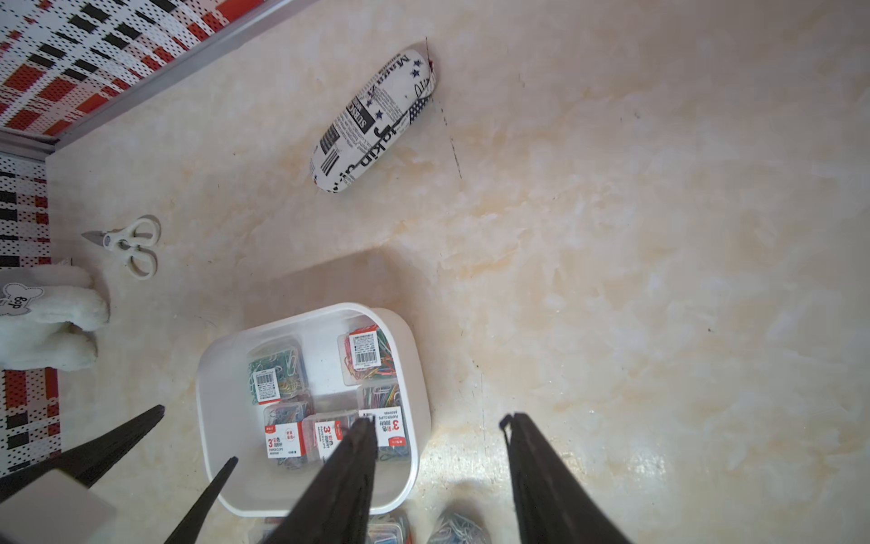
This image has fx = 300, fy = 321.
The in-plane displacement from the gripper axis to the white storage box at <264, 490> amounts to 18.7 cm to the left and 25.5 cm down.
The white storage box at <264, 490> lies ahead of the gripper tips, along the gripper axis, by 12.8 cm.
